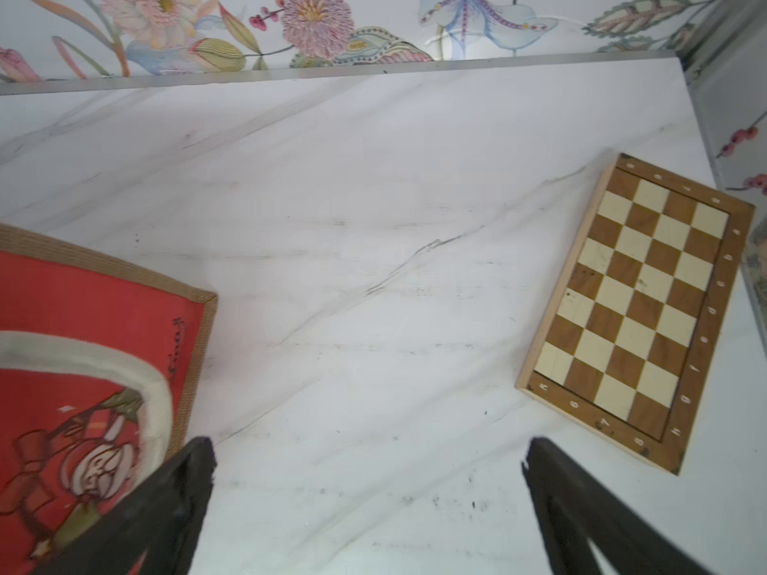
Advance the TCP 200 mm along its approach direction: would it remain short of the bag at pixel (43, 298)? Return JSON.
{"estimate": false}
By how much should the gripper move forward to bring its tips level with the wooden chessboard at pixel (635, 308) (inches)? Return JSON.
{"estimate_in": 7.0}
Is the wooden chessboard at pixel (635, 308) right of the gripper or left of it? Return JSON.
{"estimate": "right"}
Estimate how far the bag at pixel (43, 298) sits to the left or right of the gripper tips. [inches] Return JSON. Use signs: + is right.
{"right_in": -7.0}
